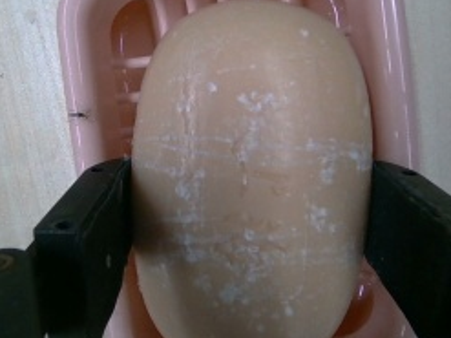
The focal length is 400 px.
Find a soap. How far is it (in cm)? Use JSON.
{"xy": [251, 174], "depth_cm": 7.6}
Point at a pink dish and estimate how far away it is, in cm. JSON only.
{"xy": [84, 19], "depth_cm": 9.8}
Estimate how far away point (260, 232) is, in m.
0.077
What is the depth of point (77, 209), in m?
0.071
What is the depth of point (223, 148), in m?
0.076
